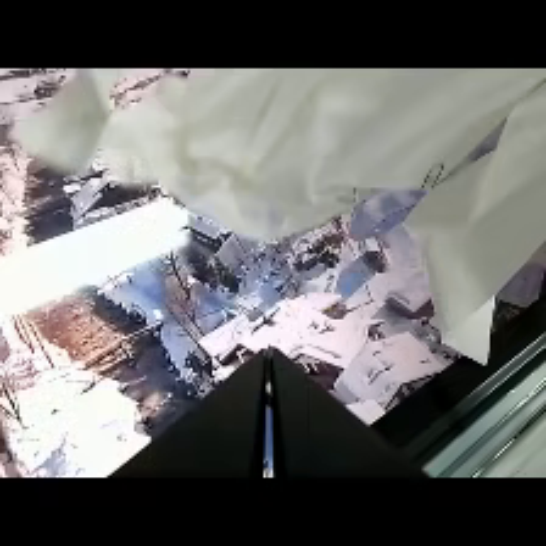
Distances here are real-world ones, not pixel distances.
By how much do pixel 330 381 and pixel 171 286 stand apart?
169mm

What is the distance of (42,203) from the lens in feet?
1.66

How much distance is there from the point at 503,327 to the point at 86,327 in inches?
18.90

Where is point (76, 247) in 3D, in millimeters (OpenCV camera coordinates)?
(-152, -30, 501)

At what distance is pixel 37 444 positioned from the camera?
432mm

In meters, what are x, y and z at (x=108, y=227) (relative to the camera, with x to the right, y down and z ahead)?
(-0.129, -0.048, 0.517)

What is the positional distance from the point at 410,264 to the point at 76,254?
1.125 ft

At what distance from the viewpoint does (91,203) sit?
0.52 meters

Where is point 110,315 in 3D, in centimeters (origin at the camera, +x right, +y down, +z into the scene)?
(-12.0, 2.8, 48.9)

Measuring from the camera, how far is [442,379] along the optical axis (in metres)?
0.63

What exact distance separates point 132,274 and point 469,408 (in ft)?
1.28

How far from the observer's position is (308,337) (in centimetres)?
54.7

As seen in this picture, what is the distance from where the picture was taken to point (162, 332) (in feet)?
1.63

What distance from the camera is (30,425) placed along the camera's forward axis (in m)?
0.43

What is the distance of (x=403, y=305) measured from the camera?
1.986 ft

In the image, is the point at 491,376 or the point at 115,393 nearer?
the point at 115,393

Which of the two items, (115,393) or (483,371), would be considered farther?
(483,371)

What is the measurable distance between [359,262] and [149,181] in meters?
0.22

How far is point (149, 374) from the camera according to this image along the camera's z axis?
0.48 m

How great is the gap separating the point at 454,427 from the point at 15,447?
1.426 ft
